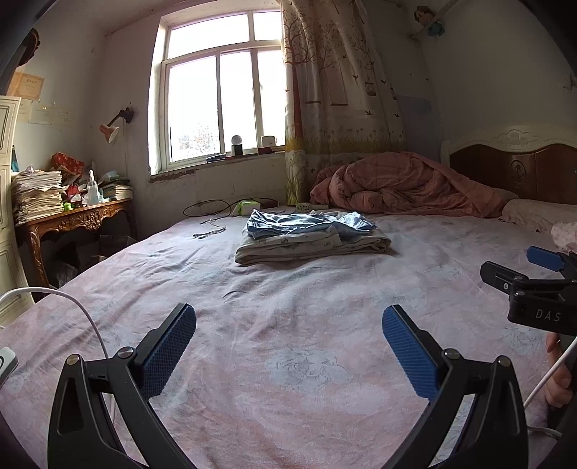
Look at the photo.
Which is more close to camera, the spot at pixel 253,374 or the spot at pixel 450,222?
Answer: the spot at pixel 253,374
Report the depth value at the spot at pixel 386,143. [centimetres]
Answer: approximately 125.9 cm
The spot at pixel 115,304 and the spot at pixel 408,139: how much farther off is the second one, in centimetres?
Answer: approximately 101.8 cm
